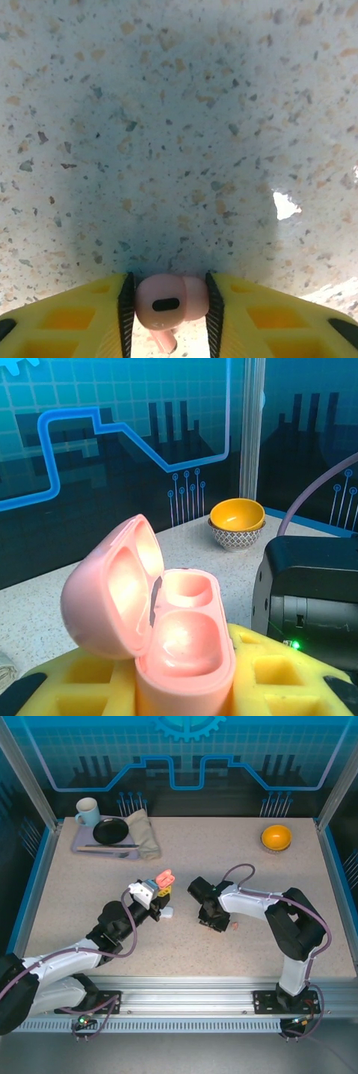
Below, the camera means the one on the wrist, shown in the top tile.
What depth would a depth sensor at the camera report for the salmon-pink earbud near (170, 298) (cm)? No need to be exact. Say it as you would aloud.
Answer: eight centimetres
